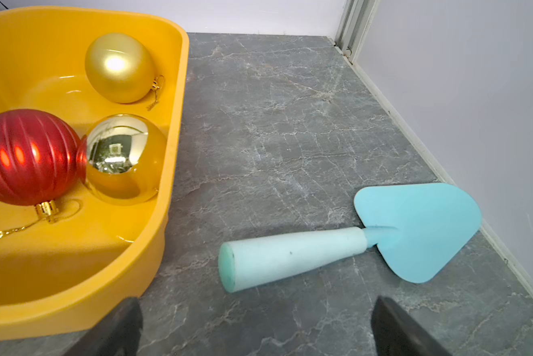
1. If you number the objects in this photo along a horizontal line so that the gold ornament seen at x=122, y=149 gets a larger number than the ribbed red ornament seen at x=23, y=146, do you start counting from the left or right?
left
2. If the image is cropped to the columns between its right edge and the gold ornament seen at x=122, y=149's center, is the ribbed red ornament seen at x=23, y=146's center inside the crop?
no
